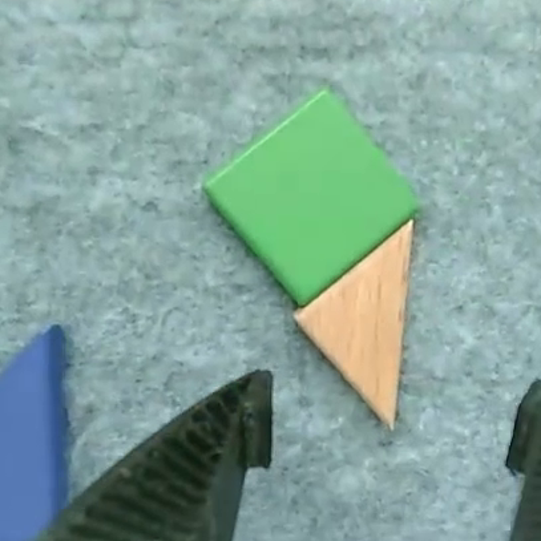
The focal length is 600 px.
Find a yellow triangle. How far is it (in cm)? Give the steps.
Position in the image: (355, 321)
Edges: (295, 314), (402, 323)
Size in the image = sqrt((402 - 295)^2 + (323 - 314)^2) = 107 px
Physical size: about 2.4 cm
Distance = focal length * physical size / size in the image = 600 * 2.4 / 107 = 13.5 cm
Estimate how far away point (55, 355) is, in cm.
13.1
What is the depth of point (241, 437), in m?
0.109
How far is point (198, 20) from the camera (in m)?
0.135
